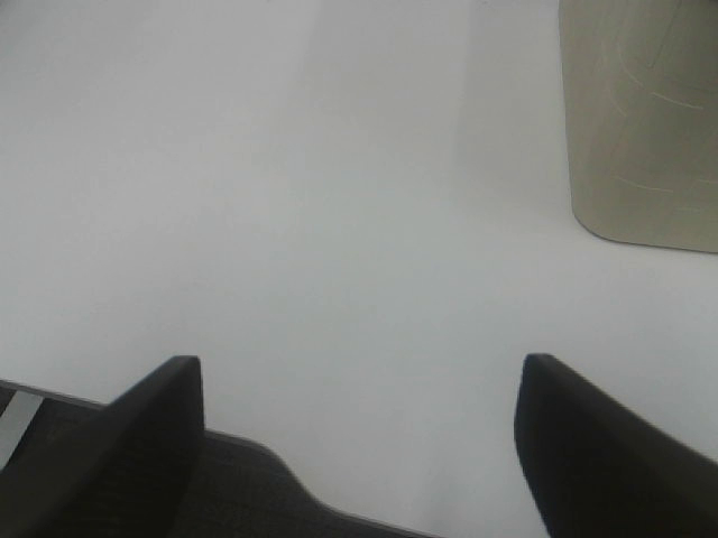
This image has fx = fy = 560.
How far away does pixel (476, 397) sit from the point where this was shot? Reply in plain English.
It's roughly 34.2 centimeters from the lens.
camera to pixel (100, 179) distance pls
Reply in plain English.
44.1 centimeters or so.
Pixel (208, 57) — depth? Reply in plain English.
It's roughly 53.0 centimeters from the lens.
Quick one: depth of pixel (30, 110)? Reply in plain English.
About 48.6 centimeters.
